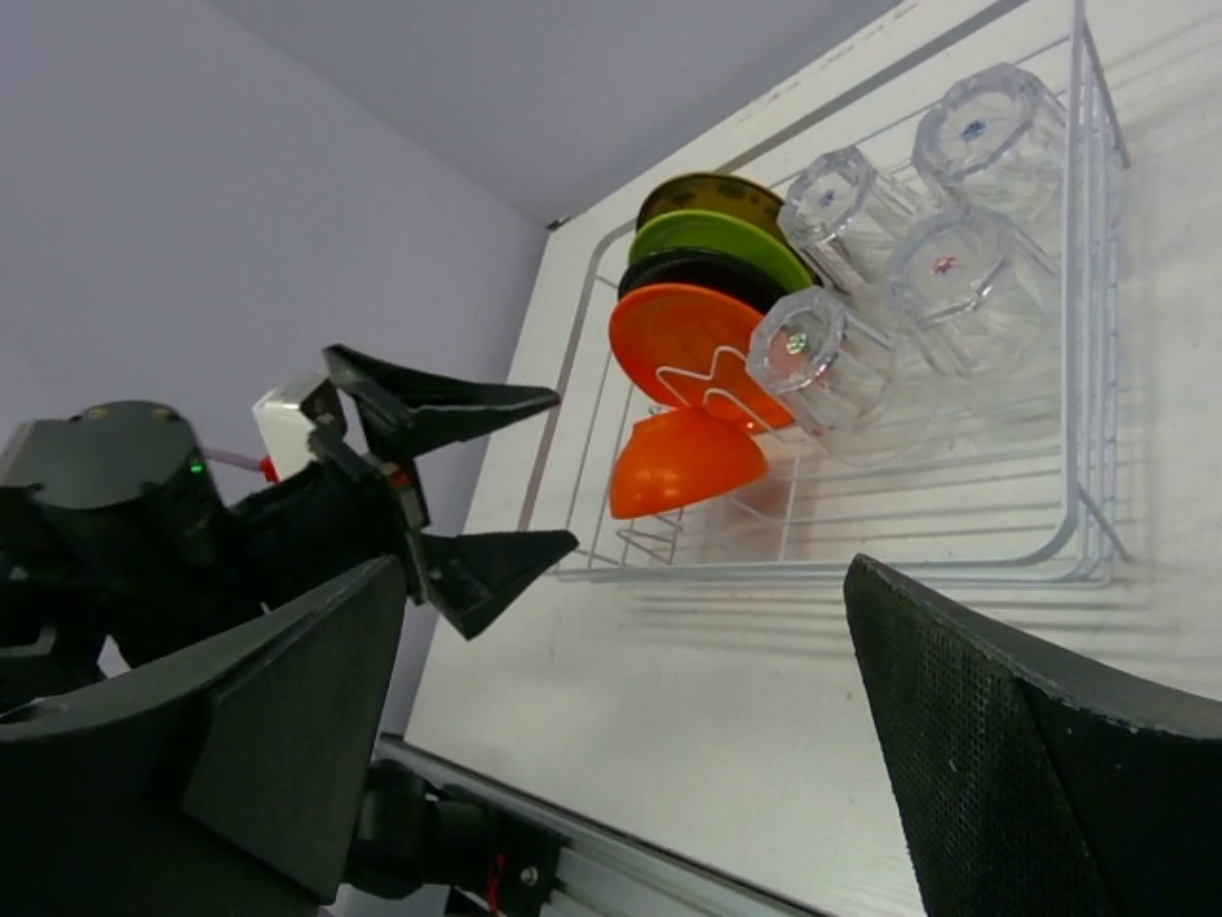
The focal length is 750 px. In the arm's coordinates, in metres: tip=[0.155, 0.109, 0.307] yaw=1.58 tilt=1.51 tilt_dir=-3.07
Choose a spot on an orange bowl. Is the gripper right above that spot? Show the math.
Orange bowl: pixel (684, 457)
Where the gripper would land: (1169, 778)
Offset right in the image: about -0.164 m
Offset up in the image: about 0.204 m
Image right, in the arm's axes = (cos(yaw), sin(yaw)) = (cos(1.58), sin(1.58)) = (-0.009, 1.000)
Image up, in the arm's axes = (-sin(yaw), cos(yaw)) = (-1.000, -0.009)
Move = offset right * image right + offset up * image up = -0.164 * (-0.009, 1.000) + 0.204 * (-1.000, -0.009) = (-0.203, -0.166) m
New position = tip + move = (0.155, 0.109) + (-0.203, -0.166) = (-0.048, -0.057) m
Distance to move = sqrt((-0.203)^2 + (-0.166)^2) = 0.262 m
Lined up (within 0.02 m)? 0.262 >= 0.02, so no
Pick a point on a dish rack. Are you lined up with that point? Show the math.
Dish rack: pixel (1012, 507)
Where the gripper would land: (1169, 778)
Offset right in the image: about -0.023 m
Offset up in the image: about 0.142 m
Image right, in the arm's axes = (cos(yaw), sin(yaw)) = (cos(1.58), sin(1.58)) = (-0.009, 1.000)
Image up, in the arm's axes = (-sin(yaw), cos(yaw)) = (-1.000, -0.009)
Move = offset right * image right + offset up * image up = -0.023 * (-0.009, 1.000) + 0.142 * (-1.000, -0.009) = (-0.142, -0.024) m
New position = tip + move = (0.155, 0.109) + (-0.142, -0.024) = (0.013, 0.085) m
Distance to move = sqrt((-0.142)^2 + (-0.024)^2) = 0.144 m
Lined up (within 0.02 m)? 0.144 >= 0.02, so no
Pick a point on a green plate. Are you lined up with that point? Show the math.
Green plate: pixel (684, 228)
Where the gripper would land: (1169, 778)
Offset right in the image: about -0.118 m
Offset up in the image: about 0.351 m
Image right, in the arm's axes = (cos(yaw), sin(yaw)) = (cos(1.58), sin(1.58)) = (-0.009, 1.000)
Image up, in the arm's axes = (-sin(yaw), cos(yaw)) = (-1.000, -0.009)
Move = offset right * image right + offset up * image up = -0.118 * (-0.009, 1.000) + 0.351 * (-1.000, -0.009) = (-0.350, -0.121) m
New position = tip + move = (0.155, 0.109) + (-0.350, -0.121) = (-0.195, -0.012) m
Distance to move = sqrt((-0.350)^2 + (-0.121)^2) = 0.370 m
Lined up (within 0.02 m)? 0.370 >= 0.02, so no
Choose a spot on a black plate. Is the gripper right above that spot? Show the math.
Black plate: pixel (707, 268)
Where the gripper would land: (1169, 778)
Offset right in the image: about -0.113 m
Offset up in the image: about 0.317 m
Image right, in the arm's axes = (cos(yaw), sin(yaw)) = (cos(1.58), sin(1.58)) = (-0.009, 1.000)
Image up, in the arm's axes = (-sin(yaw), cos(yaw)) = (-1.000, -0.009)
Move = offset right * image right + offset up * image up = -0.113 * (-0.009, 1.000) + 0.317 * (-1.000, -0.009) = (-0.316, -0.116) m
New position = tip + move = (0.155, 0.109) + (-0.316, -0.116) = (-0.161, -0.007) m
Distance to move = sqrt((-0.316)^2 + (-0.116)^2) = 0.337 m
Lined up (within 0.02 m)? 0.337 >= 0.02, so no
